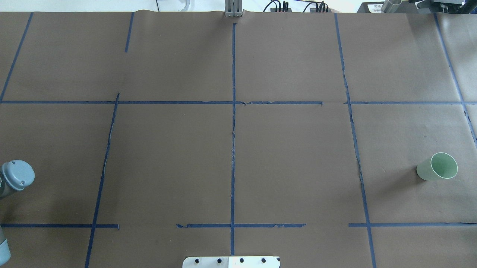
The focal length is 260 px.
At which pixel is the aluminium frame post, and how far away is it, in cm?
(233, 8), 99.2 cm
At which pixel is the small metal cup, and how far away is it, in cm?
(389, 6), 107.7 cm
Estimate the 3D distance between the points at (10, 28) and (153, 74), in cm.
60.6
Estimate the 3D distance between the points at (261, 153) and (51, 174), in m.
0.656
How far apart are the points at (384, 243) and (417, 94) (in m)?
0.525
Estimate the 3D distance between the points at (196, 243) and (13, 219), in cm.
54.2
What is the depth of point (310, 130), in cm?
86.4
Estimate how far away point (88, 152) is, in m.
0.828
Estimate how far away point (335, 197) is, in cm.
78.7
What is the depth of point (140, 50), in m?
0.968
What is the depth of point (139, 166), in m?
0.818
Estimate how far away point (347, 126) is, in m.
0.866
